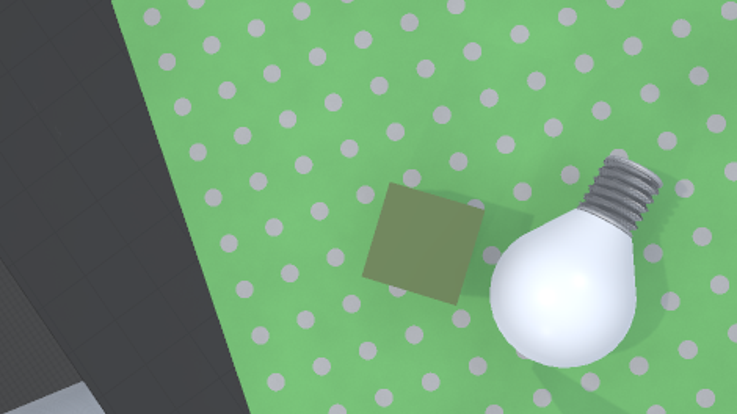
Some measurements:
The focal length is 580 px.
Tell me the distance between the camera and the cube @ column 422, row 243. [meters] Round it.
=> 0.23 m
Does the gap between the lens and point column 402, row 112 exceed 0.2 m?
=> yep
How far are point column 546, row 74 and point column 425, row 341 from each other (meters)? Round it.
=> 0.14 m
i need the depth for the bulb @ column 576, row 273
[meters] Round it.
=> 0.20 m
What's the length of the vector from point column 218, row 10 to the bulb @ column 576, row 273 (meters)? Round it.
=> 0.21 m
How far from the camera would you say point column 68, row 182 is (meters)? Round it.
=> 0.30 m
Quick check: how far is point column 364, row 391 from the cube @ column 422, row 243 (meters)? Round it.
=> 0.09 m
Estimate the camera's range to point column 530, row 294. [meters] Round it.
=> 0.21 m
